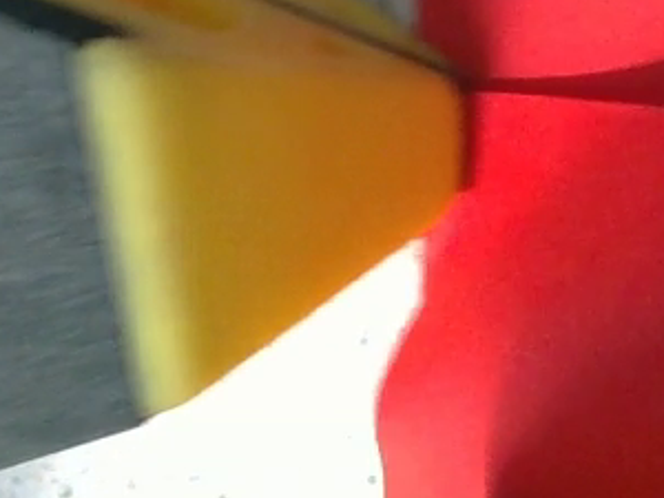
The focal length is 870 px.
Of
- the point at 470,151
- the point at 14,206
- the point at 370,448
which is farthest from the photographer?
the point at 370,448

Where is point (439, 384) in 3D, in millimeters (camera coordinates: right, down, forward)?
(13, 17, 106)

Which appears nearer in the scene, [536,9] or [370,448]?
[536,9]

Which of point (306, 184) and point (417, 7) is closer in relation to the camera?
point (306, 184)

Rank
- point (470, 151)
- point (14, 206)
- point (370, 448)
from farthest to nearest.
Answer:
point (370, 448)
point (470, 151)
point (14, 206)

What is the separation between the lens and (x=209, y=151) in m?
0.070

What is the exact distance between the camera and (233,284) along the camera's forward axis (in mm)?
77

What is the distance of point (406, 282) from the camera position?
4.30 inches

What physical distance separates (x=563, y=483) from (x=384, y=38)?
0.165ft

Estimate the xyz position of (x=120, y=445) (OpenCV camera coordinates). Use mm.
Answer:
(-47, 45, 206)

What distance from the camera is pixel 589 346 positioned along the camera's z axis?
3.28 inches

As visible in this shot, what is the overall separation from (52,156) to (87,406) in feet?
0.078

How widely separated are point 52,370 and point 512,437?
0.157 feet

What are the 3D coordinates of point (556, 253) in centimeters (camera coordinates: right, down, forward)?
(2.3, 0.0, 8.6)

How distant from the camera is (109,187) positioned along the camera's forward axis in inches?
2.73

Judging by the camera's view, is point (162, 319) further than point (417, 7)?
No

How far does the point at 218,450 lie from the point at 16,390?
0.088 meters

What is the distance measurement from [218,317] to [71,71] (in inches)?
0.95

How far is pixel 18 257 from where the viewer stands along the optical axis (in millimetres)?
73

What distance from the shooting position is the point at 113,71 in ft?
0.212

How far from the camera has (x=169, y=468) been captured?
0.185 metres

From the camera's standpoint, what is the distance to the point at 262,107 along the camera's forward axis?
7.2cm
